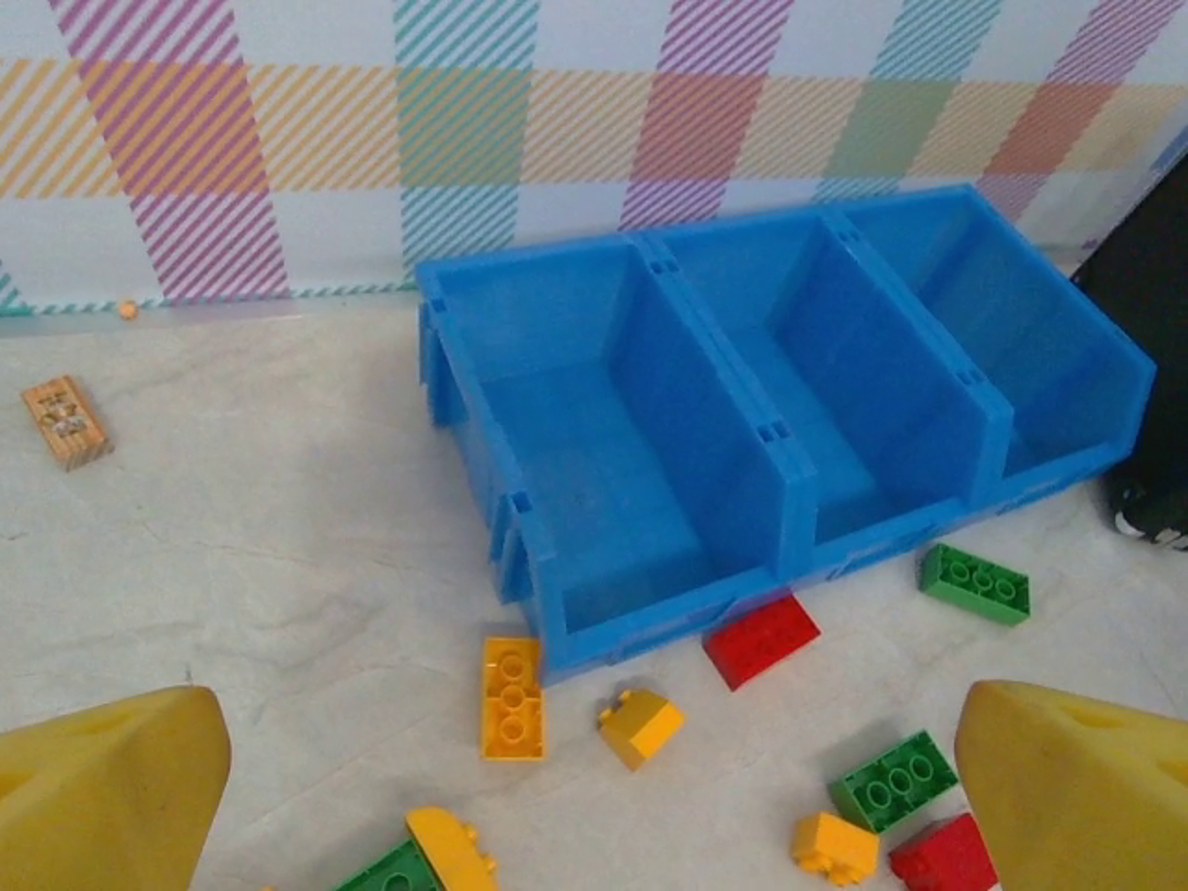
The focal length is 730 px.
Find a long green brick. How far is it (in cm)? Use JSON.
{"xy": [977, 581], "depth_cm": 48.6}
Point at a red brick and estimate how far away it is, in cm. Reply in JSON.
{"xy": [761, 641], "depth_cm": 43.0}
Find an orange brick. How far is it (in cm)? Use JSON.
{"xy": [513, 697], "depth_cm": 39.2}
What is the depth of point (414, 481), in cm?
47.2
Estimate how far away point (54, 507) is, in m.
0.421
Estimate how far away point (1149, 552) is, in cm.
54.5
